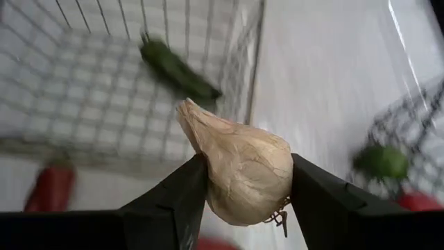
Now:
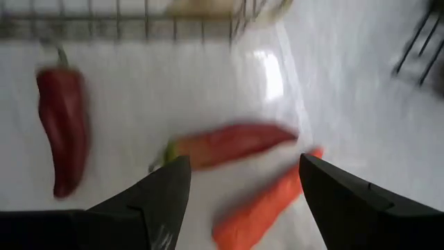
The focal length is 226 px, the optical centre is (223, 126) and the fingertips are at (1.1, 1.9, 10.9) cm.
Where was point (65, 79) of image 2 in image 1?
[61, 176]
